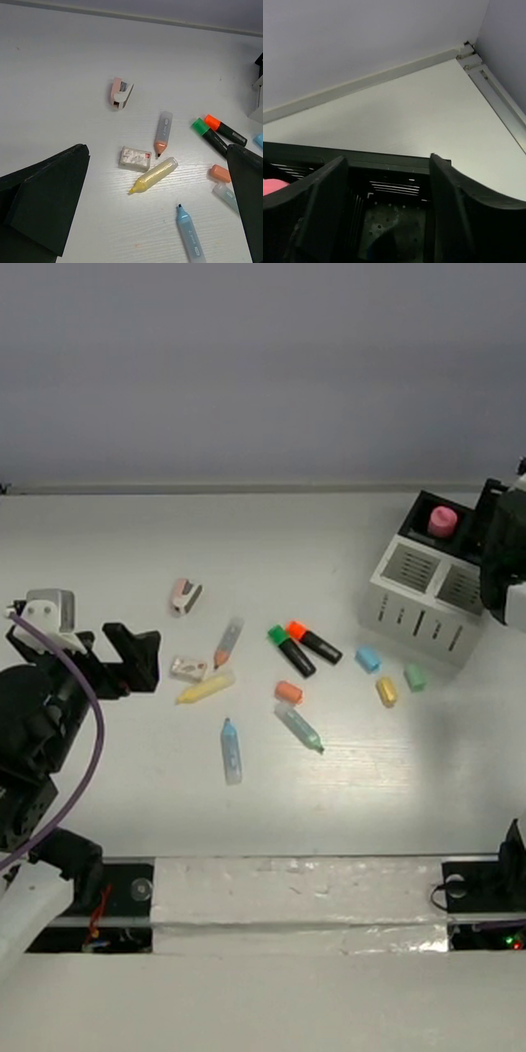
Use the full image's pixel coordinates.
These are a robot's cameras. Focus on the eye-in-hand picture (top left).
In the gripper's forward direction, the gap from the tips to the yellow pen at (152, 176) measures 10.2 centimeters.
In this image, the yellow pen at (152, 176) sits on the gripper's left.
